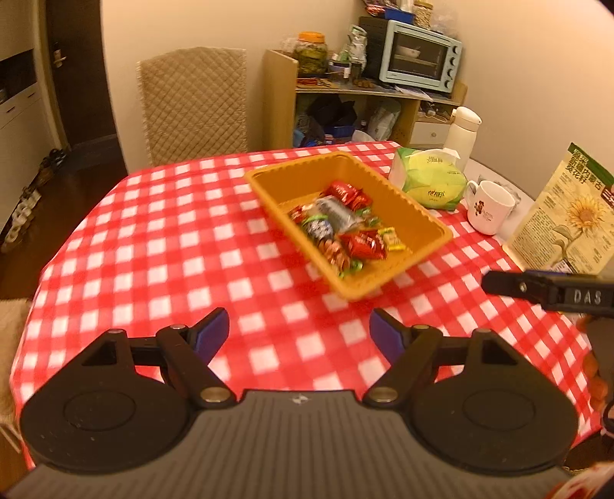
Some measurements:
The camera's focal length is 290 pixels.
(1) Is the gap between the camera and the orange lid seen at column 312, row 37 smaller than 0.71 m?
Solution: No.
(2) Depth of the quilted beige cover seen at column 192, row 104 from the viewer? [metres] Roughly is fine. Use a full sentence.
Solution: From where the picture was taken, the quilted beige cover seen at column 192, row 104 is about 0.98 m away.
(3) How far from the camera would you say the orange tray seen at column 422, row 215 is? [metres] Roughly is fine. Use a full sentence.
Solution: The orange tray seen at column 422, row 215 appears at a camera distance of 0.42 m.
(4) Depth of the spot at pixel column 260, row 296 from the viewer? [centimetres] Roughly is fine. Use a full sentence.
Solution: The distance from the camera to the spot at pixel column 260, row 296 is 36 cm.
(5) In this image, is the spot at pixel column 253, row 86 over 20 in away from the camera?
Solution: Yes.
